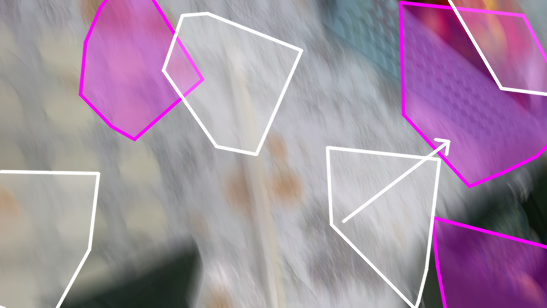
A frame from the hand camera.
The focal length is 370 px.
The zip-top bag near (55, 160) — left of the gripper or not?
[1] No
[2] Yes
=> [2]
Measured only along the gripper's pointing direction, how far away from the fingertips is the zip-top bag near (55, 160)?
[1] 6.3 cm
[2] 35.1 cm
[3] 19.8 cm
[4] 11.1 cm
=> [4]
